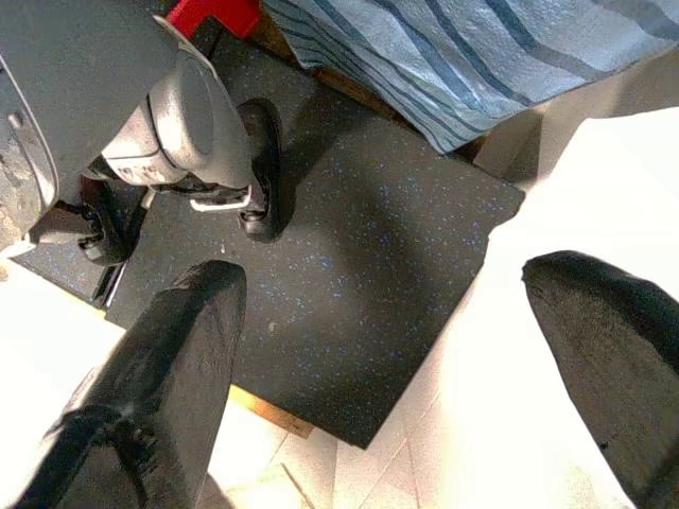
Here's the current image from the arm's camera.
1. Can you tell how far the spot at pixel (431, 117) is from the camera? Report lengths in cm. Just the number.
44.4
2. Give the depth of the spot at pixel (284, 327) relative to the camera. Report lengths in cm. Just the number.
66.8
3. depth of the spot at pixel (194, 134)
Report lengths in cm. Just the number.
26.1
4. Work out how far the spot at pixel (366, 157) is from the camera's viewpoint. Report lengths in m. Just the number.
0.612
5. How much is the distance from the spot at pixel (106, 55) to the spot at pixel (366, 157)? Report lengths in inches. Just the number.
18.1
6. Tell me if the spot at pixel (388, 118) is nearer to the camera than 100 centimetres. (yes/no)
yes
